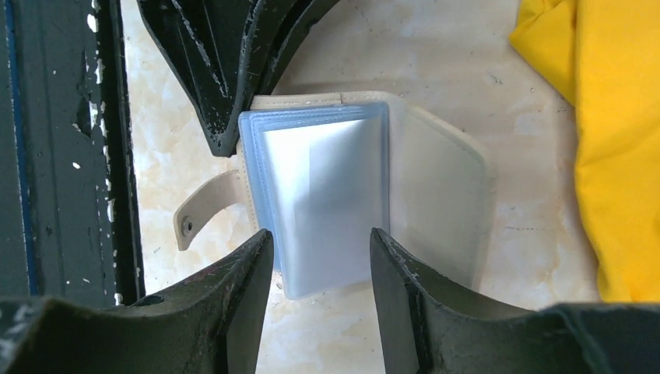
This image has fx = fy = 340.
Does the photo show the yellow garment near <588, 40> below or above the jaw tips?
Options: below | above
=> above
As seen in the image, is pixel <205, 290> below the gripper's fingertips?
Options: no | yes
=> yes
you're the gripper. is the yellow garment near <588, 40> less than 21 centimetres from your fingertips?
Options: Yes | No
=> Yes
